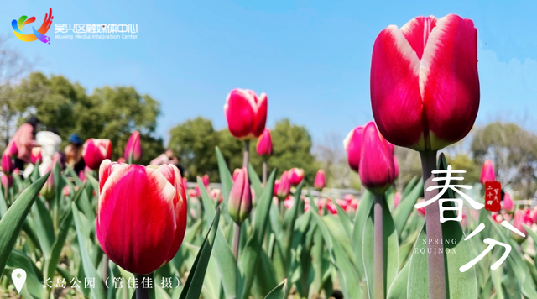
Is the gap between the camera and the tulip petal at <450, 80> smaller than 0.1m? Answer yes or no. no
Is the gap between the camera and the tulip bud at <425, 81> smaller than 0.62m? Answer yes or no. yes
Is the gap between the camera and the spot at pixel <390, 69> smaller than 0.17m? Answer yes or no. no
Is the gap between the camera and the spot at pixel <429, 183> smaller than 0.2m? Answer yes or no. no
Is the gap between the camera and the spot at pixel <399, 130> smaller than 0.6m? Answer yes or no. yes
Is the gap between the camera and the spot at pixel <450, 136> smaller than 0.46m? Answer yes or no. yes
